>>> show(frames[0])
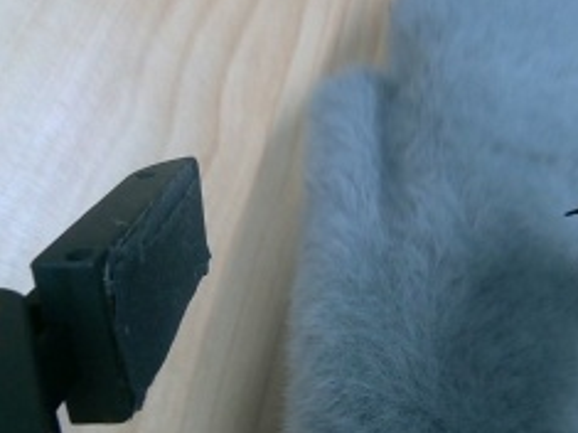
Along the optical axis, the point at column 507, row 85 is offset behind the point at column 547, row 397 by 0.053 metres.
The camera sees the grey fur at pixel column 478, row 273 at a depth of 0.104 metres.
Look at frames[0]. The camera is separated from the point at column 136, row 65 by 0.179 metres.
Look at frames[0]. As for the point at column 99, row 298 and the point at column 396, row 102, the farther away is the point at column 396, row 102.
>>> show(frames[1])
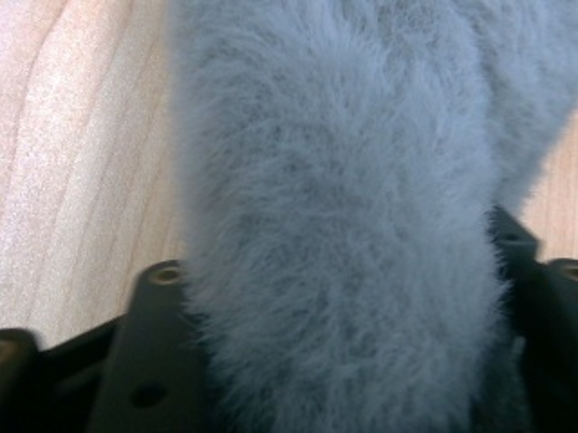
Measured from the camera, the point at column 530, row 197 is 0.132 metres away.
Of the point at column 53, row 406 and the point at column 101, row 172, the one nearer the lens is the point at column 53, row 406.
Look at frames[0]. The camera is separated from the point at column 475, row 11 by 0.155 metres.
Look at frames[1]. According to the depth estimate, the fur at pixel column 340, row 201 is 0.062 metres from the camera.
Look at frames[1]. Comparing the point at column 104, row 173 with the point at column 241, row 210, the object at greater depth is the point at column 104, row 173.
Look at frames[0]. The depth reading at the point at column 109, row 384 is 0.079 metres.
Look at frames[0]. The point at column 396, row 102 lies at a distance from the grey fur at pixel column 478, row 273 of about 0.059 metres.
